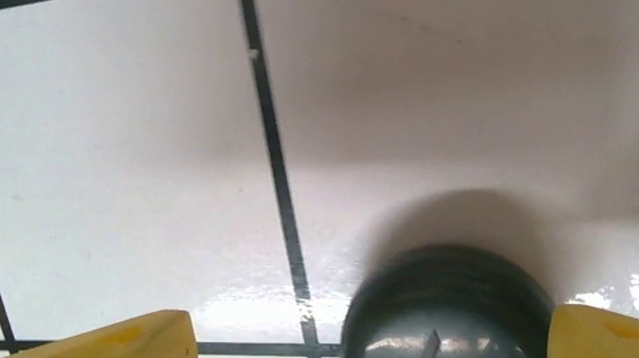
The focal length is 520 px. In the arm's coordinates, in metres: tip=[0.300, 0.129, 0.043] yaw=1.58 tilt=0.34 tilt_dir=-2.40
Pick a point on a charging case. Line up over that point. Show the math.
Charging case: at (453, 349)
Where the gripper would land: (394, 277)
Offset right in the picture ≈ 0.014 m
Offset up in the picture ≈ -0.013 m
Picture right, in the arm's axes = (cos(yaw), sin(yaw)) = (cos(1.58), sin(1.58)) = (-0.009, 1.000)
Picture up, in the arm's axes = (-sin(yaw), cos(yaw)) = (-1.000, -0.009)
Move = offset right · picture right + offset up · picture up = 0.014 · (-0.009, 1.000) + (-0.013) · (-1.000, -0.009) = (0.013, 0.014) m
New position = tip + move = (0.300, 0.129) + (0.013, 0.014) = (0.313, 0.143) m
Distance to move = √(0.013² + 0.014²) = 0.019 m
Lined up already (within 0.02 m)? 0.019 < 0.02, so yes
